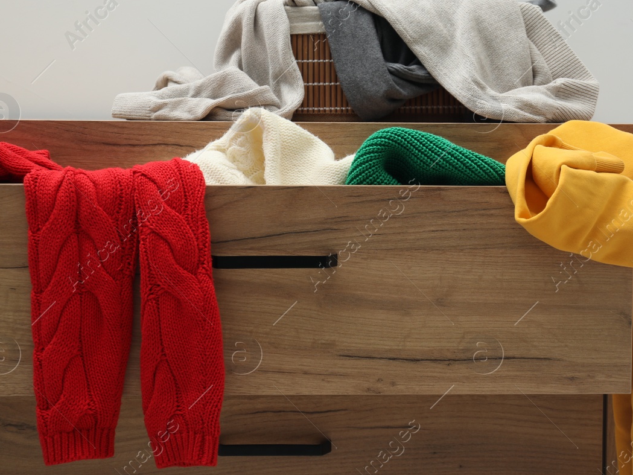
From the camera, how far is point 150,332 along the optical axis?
2.03 ft

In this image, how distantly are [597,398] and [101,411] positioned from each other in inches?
23.9

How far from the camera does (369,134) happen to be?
2.88 ft

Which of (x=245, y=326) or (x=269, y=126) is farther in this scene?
(x=269, y=126)

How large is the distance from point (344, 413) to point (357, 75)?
18.9 inches

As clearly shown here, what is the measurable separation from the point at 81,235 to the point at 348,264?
26 cm

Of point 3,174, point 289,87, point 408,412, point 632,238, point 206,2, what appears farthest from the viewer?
point 206,2

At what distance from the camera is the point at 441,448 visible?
81cm

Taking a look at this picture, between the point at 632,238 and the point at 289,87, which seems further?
the point at 289,87

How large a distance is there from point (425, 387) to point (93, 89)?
95cm

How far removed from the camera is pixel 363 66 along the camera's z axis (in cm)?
92

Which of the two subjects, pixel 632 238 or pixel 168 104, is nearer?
pixel 632 238

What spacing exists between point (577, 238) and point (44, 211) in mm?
505

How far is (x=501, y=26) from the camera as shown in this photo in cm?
94

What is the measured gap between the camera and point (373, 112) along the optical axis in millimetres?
937

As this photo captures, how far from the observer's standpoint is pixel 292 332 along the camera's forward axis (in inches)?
24.9

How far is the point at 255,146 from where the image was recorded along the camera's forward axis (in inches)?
32.0

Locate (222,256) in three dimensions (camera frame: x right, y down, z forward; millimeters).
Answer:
(-93, 19, 637)

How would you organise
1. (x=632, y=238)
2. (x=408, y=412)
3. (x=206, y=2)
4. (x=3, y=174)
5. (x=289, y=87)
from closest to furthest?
(x=632, y=238)
(x=3, y=174)
(x=408, y=412)
(x=289, y=87)
(x=206, y=2)

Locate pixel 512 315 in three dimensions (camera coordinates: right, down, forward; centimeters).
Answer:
(20, 8, 62)

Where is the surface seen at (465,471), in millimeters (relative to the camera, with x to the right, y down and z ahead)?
(195, 305, 810)

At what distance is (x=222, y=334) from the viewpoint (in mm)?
633

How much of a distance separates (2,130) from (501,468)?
0.80 metres
